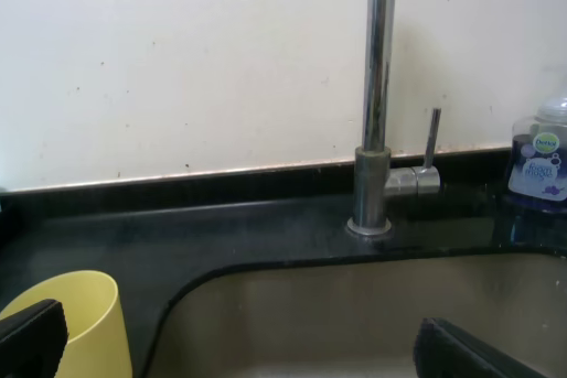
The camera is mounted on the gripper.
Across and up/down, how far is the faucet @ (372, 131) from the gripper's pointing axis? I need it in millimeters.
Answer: right 129 mm; down 35 mm
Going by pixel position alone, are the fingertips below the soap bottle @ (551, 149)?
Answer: yes
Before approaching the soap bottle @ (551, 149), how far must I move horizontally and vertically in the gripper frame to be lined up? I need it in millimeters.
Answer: right 326 mm; down 56 mm
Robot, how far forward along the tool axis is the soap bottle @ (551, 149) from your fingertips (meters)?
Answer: 0.301 m
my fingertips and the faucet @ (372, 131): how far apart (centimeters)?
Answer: 32.0 cm
